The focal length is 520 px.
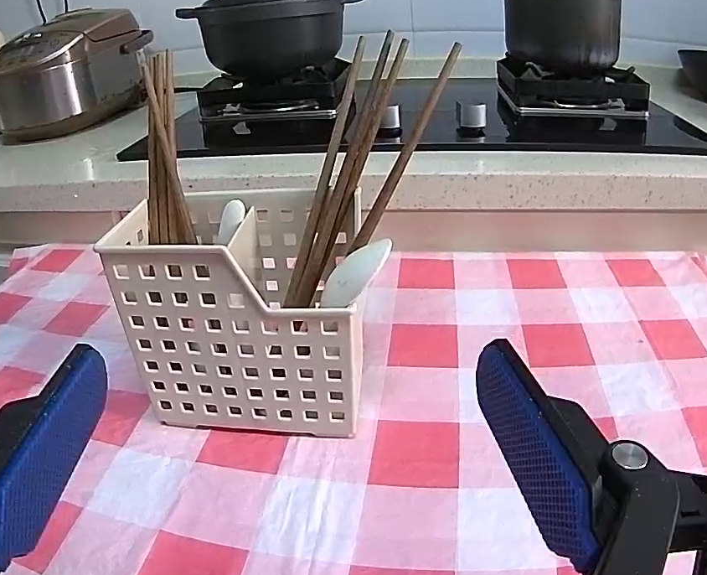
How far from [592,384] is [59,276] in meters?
0.57

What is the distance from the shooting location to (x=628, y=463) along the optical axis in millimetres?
80

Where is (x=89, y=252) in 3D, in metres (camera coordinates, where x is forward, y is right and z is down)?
(0.592, -0.332, -0.037)

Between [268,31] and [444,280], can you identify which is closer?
[444,280]

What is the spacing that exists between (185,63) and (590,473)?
1.17m

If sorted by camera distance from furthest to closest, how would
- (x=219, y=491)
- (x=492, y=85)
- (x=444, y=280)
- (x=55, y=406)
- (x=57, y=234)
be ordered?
(x=492, y=85)
(x=57, y=234)
(x=444, y=280)
(x=219, y=491)
(x=55, y=406)

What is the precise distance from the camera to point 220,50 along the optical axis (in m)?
0.69

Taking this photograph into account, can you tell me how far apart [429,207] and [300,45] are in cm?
34.3

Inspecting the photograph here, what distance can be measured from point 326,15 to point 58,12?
2.619ft

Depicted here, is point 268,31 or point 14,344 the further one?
point 268,31

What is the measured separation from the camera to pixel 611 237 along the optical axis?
515 mm

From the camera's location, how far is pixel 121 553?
0.25m

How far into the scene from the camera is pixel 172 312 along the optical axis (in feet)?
0.95

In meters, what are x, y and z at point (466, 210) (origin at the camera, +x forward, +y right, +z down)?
(0.515, 0.116, -0.076)

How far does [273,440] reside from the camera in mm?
337

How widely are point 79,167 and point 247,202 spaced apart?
1.356 feet

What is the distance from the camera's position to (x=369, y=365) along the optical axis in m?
0.40

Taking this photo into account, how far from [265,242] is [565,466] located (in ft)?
0.94

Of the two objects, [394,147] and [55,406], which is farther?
[394,147]

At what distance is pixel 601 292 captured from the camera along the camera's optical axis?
462 millimetres

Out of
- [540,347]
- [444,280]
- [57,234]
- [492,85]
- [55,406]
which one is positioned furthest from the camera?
[492,85]

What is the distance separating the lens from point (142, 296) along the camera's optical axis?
0.932 feet

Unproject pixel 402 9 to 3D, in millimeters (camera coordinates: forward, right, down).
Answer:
(932, 111, -552)
